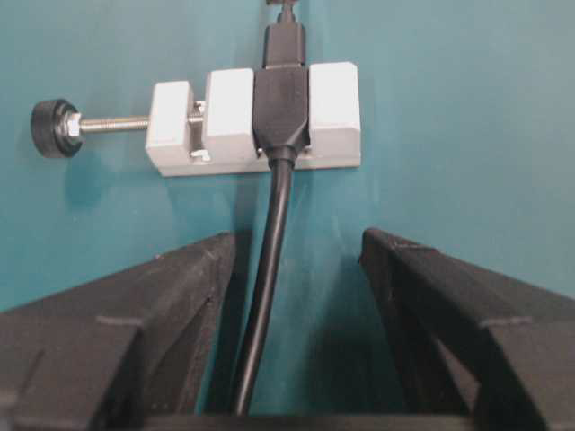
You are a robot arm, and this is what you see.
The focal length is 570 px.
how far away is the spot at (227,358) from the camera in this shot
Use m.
About 0.146 meters.

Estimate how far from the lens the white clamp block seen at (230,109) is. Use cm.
The camera is 14.8 centimeters from the white clamp block seen at (230,109).

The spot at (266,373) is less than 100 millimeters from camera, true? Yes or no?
no

